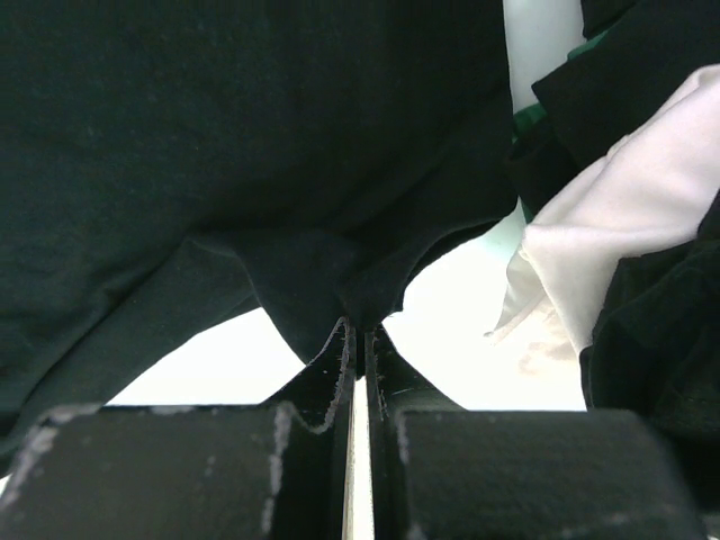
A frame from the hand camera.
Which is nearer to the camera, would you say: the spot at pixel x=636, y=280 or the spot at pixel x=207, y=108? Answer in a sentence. It looks like the spot at pixel x=636, y=280 is nearer.
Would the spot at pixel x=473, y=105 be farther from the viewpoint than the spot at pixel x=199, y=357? no
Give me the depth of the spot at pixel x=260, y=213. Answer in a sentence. The camera is 21.7 cm from the spot at pixel x=260, y=213.
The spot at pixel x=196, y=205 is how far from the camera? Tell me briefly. Maybe 20.9 cm.
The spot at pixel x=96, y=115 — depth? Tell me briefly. About 18.4 cm from the camera.
